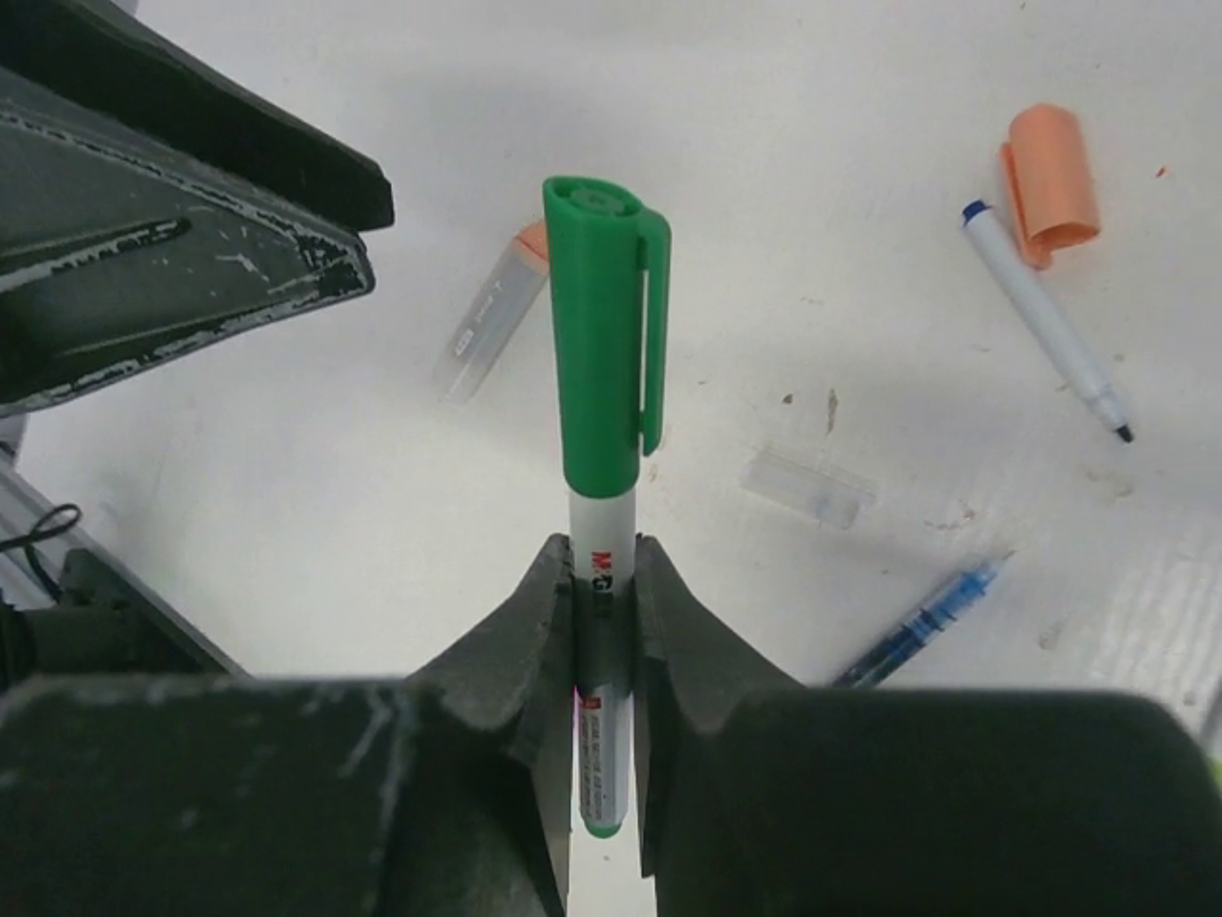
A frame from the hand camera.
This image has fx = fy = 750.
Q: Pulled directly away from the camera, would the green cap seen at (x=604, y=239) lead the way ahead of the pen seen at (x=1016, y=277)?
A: no
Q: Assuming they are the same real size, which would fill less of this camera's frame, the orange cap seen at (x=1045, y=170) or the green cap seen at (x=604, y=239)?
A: the orange cap
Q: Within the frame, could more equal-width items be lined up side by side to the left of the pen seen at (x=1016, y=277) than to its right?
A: yes
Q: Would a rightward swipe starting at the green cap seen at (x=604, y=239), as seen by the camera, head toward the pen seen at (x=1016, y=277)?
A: yes
